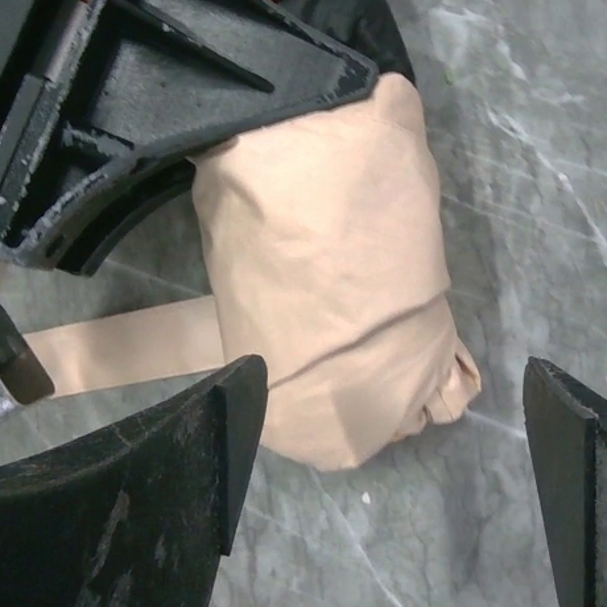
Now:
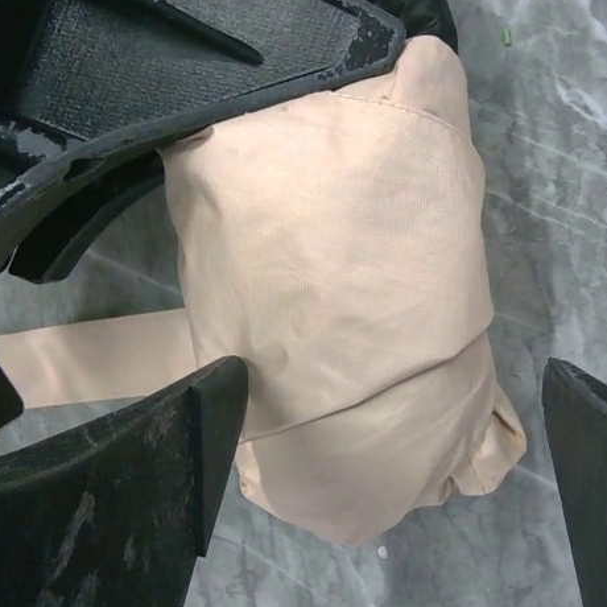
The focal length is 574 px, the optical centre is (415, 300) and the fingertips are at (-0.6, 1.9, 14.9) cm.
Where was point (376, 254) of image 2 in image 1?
[365, 227]
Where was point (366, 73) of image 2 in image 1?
[351, 98]
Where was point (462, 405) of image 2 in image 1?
[433, 347]
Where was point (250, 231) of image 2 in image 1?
[268, 212]
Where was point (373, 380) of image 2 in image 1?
[366, 323]
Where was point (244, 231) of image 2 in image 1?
[264, 213]
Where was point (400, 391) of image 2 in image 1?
[386, 334]
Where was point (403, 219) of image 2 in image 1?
[383, 202]
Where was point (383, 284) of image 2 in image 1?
[371, 249]
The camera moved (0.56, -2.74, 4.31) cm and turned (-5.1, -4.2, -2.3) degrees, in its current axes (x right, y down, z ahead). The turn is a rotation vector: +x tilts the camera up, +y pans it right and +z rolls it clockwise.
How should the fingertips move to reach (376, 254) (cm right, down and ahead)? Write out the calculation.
Same point in image 1: (365, 227)
Lens distortion: small
Without the rotation = (365, 227) rotated by (5.1, 4.2, 2.3) degrees = (411, 174)
Shift in y = 174 - 254 = -80 px
Pixels from centre = 174 - 300 = -126 px
Depth = (focal length · move down - pixels from centre · move ahead) / shift = (574 · (-2.74) - (-126) · 4.31) / (-80) = (-1572.76 - (-543.06)) / (-80) = -1029.7 / (-80) = 12.9 cm
Right of the camera = (x - centre x) · depth / focal length = (376 - 415) · 12.9 / 574 = -0.9 cm
Down from the camera = (y - centre y) · depth / focal length = (254 - 300) · 12.9 / 574 = -1.0 cm
From the fingertips = (right, down, depth) - fingertips = (-0.9, -1.0, 12.9) - (-0.6, 1.9, 14.9) = (-0.3, -2.9, -2.0) cm
Would the fingertips close on that exact spot? no
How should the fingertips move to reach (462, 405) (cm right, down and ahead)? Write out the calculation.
Same point in image 1: (433, 347)
Lens distortion: small
Without the rotation = (433, 347) rotated by (5.1, 4.2, 2.3) degrees = (474, 297)
Shift in y = 297 - 405 = -108 px
Pixels from centre = 297 - 300 = -3 px
Depth = (focal length · move down - pixels from centre · move ahead) / shift = (574 · (-2.74) - (-3) · 4.31) / (-108) = (-1572.76 - (-12.93)) / (-108) = -1559.83 / (-108) = 14.4 cm
Right of the camera = (x - centre x) · depth / focal length = (462 - 415) · 14.4 / 574 = 1.2 cm
Down from the camera = (y - centre y) · depth / focal length = (405 - 300) · 14.4 / 574 = 2.6 cm
From the fingertips = (right, down, depth) - fingertips = (1.2, 2.6, 14.4) - (-0.6, 1.9, 14.9) = (1.8, 0.7, -0.5) cm
Would the fingertips close on that exact spot? yes
